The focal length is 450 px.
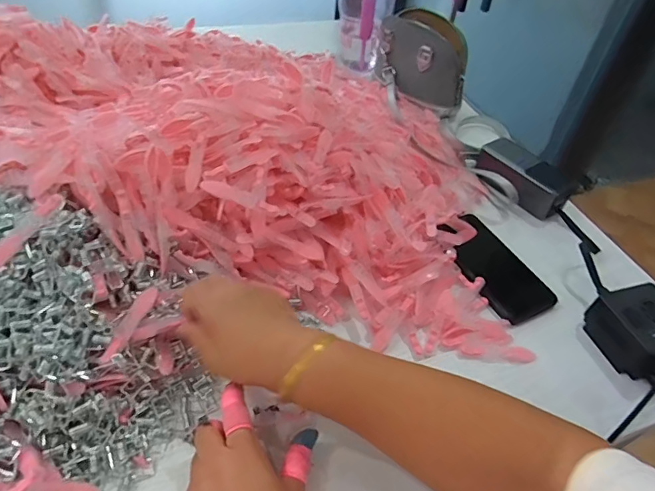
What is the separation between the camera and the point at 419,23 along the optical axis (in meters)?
0.724

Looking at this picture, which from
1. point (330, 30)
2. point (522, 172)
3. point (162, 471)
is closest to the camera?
point (162, 471)

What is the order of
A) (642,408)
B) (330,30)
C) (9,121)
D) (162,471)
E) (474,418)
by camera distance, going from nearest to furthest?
(474,418)
(162,471)
(642,408)
(9,121)
(330,30)

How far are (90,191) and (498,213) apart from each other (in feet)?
1.641

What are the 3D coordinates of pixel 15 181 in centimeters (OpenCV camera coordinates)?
(-27.9, -5.7, 41.3)

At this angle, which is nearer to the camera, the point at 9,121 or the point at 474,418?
the point at 474,418

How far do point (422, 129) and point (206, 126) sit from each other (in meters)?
0.343

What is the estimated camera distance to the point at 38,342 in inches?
13.86

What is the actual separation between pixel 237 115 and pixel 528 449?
1.320 ft

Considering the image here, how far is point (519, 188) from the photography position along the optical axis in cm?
62.7

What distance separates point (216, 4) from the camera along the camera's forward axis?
1.103 meters

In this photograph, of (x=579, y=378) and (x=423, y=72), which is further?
(x=423, y=72)

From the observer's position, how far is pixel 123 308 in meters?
0.417

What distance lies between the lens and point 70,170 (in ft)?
1.453

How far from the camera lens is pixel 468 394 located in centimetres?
31.3

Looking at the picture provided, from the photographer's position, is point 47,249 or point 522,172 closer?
point 47,249

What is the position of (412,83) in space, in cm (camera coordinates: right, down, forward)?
(14.6, -27.9, 77.5)

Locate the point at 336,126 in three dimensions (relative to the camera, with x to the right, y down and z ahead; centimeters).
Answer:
(1.1, -13.9, 52.8)

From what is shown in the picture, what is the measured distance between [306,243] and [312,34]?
0.842m

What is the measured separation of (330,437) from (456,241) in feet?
0.876

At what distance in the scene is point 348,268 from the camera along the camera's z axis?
484mm

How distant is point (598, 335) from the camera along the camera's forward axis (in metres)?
0.476

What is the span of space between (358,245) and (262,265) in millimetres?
107
